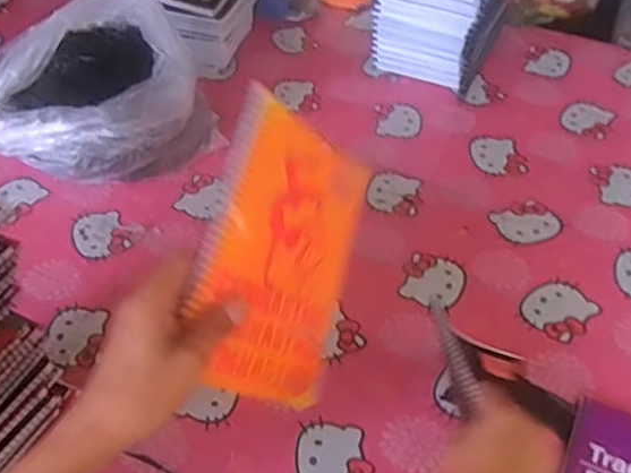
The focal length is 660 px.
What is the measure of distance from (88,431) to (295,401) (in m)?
0.174

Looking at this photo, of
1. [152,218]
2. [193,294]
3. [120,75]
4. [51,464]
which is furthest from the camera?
[120,75]

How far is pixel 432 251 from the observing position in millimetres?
841

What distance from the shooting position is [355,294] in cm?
77.8

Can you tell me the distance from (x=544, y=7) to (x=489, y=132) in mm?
1512

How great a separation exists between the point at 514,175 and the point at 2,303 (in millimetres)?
695

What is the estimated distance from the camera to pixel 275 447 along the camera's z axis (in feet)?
2.115

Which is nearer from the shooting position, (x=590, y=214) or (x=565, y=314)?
(x=565, y=314)

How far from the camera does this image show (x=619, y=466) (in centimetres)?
62.6

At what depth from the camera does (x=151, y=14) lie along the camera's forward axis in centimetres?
94.9

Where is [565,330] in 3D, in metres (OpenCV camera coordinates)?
(0.283, 0.109, 0.743)

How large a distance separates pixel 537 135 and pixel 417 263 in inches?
13.01

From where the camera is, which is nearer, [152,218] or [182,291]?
[182,291]

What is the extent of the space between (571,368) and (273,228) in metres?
0.418

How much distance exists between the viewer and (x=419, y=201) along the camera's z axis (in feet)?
2.949

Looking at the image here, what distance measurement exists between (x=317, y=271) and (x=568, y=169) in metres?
0.569

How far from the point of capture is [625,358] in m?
0.722

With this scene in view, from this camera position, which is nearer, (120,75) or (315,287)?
(315,287)

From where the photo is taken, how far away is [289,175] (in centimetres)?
47.5

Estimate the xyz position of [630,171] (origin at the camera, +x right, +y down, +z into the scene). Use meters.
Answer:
(0.441, -0.088, 0.939)

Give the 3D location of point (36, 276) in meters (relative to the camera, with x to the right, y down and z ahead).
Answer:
(-0.342, 0.052, 0.798)

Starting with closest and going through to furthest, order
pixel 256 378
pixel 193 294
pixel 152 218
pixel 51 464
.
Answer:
pixel 51 464 < pixel 193 294 < pixel 256 378 < pixel 152 218

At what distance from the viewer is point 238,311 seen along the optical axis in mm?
444
